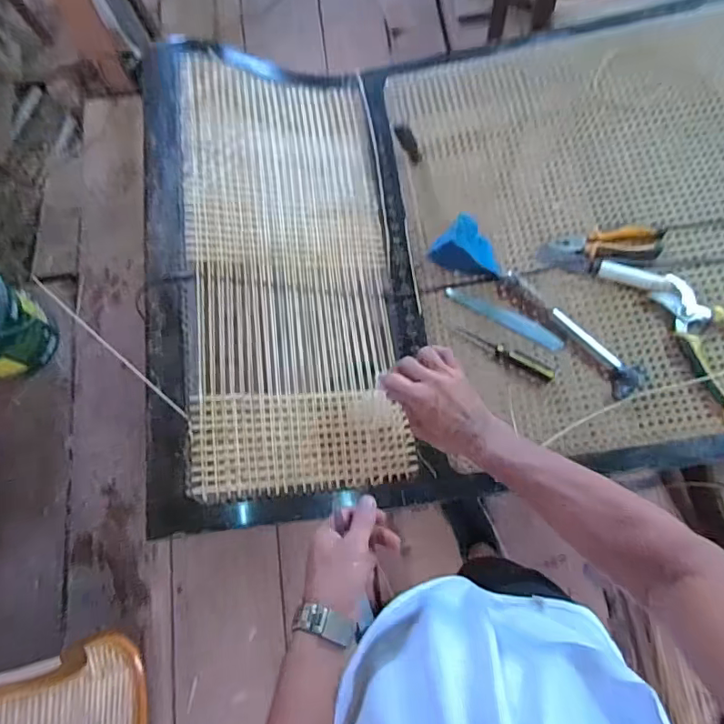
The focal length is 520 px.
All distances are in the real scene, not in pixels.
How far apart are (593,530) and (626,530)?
31mm

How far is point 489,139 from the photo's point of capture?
2.780 ft

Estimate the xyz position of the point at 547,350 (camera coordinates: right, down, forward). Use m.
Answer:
(0.263, -0.016, 0.733)

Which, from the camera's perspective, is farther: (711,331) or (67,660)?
(67,660)

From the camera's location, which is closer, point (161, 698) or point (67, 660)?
point (67, 660)

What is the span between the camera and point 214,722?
131.4cm

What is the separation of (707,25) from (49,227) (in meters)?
1.879

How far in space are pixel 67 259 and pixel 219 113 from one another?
1205 millimetres

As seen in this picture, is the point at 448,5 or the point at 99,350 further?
the point at 448,5

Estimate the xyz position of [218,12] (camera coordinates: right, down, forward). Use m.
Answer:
(-0.545, -1.330, 1.964)

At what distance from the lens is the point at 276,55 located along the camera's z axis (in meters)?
1.908

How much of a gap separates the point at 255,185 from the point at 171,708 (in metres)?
1.331

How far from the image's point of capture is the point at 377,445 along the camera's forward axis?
72.2cm

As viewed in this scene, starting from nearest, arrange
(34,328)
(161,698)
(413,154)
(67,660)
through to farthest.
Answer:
(413,154) < (67,660) < (161,698) < (34,328)

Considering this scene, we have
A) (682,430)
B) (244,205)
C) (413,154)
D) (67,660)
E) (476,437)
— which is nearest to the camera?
(476,437)

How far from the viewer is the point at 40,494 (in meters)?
1.537

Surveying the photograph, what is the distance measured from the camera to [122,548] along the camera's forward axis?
4.833 ft

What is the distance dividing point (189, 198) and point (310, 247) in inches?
7.21

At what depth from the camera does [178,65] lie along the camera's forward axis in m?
0.787

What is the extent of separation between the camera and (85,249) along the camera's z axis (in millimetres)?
1720

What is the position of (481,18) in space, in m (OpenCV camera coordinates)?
(0.419, -1.204, 1.810)

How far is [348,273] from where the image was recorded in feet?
2.576

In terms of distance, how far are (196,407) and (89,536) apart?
1.107 m
